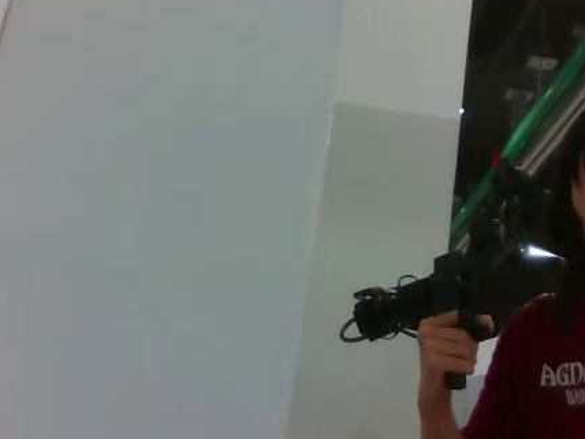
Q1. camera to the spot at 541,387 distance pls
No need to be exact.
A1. ~1.17 m

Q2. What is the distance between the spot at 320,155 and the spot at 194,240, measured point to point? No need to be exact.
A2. ~0.18 m

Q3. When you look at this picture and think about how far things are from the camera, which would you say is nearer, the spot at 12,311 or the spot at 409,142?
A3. The spot at 12,311

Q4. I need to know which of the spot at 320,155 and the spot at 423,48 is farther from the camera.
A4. The spot at 423,48

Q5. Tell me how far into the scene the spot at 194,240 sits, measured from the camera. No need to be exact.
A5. ~0.90 m

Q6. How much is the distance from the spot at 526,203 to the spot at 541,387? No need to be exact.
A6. ~0.37 m

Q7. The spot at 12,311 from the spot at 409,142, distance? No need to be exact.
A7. ~1.44 m

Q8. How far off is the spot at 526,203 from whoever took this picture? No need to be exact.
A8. ~1.43 m

